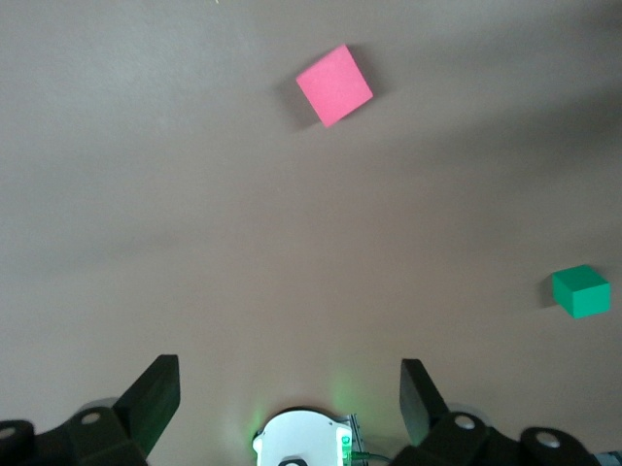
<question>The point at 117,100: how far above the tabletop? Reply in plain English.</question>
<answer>The point at 117,100 is 0.0 centimeters above the tabletop.</answer>
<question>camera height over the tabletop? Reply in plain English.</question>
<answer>The camera is 47.5 centimeters above the tabletop.</answer>
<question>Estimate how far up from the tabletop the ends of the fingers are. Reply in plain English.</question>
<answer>The tool tip's height over the tabletop is 35.5 centimeters.</answer>
